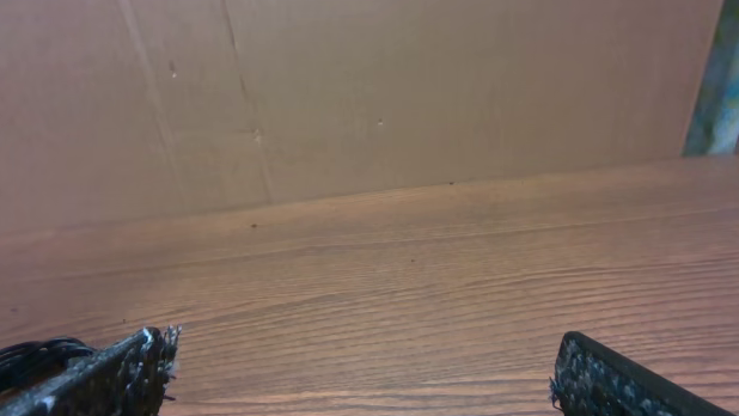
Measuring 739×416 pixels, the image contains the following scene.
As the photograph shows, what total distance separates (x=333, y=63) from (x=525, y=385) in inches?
18.66

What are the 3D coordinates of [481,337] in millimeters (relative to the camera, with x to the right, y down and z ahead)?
(96, 111, 333)

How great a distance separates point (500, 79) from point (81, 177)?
69.0cm

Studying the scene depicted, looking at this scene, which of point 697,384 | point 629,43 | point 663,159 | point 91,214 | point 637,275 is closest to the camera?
point 697,384

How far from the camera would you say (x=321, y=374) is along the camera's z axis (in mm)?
320

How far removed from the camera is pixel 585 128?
0.605m

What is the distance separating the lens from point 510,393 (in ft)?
0.924

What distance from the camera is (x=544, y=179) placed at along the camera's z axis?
60.0 centimetres

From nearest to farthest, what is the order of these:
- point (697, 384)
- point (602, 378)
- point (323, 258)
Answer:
point (602, 378), point (697, 384), point (323, 258)

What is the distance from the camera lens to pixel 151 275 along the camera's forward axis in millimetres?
495

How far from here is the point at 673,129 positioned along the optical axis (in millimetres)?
605

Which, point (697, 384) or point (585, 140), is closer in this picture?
point (697, 384)

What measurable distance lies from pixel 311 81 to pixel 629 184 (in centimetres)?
48.4

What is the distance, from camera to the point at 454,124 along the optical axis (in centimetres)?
60.4

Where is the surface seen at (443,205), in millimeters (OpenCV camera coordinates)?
(107, -4, 568)

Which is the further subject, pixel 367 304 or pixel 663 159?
pixel 663 159

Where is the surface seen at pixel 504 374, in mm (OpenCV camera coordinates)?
(103, 128, 297)

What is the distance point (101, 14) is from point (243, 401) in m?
0.555

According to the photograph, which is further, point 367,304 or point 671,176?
point 671,176

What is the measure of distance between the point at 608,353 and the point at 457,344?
26.6 centimetres

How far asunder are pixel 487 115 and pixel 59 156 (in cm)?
68.8

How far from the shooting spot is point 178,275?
1.596 ft

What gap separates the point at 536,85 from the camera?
57.9 cm
